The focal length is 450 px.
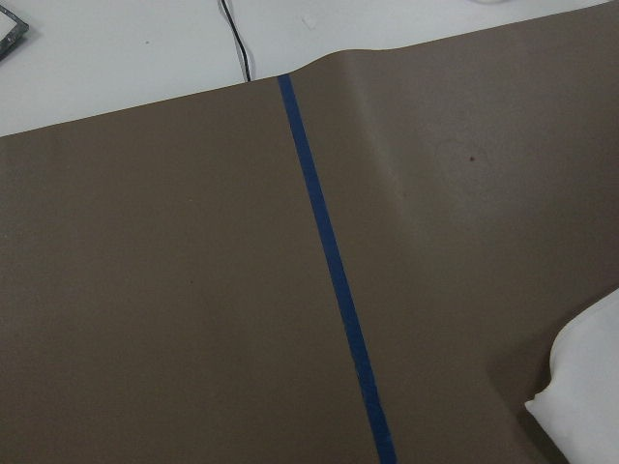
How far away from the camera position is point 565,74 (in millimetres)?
363

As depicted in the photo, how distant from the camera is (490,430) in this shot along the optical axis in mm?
269

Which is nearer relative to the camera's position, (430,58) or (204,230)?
(204,230)

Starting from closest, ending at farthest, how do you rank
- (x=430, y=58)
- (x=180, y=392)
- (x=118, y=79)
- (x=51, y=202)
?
(x=180, y=392), (x=51, y=202), (x=430, y=58), (x=118, y=79)

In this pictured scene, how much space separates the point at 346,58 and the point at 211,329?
24.1cm

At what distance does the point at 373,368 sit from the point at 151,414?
0.14 meters

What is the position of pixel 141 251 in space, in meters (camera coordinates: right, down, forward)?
(-0.121, 0.012, 0.322)

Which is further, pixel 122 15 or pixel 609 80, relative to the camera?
pixel 122 15

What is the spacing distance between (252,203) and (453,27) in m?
0.36

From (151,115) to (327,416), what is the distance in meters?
0.27

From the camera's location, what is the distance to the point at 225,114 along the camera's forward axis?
363mm

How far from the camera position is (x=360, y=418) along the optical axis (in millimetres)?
276

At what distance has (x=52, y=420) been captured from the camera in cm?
28.3

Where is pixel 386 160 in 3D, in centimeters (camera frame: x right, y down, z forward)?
(5.8, -5.6, 34.1)

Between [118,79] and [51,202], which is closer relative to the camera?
[51,202]

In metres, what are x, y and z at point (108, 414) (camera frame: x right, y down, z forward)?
(-0.127, 0.113, 0.283)

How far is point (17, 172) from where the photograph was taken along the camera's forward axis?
1.151 ft

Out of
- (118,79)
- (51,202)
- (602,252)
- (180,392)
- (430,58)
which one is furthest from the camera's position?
(118,79)

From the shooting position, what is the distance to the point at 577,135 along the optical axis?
1.122 feet

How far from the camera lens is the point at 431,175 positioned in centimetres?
33.5

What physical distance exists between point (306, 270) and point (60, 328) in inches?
6.73

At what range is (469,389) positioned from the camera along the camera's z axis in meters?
0.28

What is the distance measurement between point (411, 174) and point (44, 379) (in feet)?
0.95
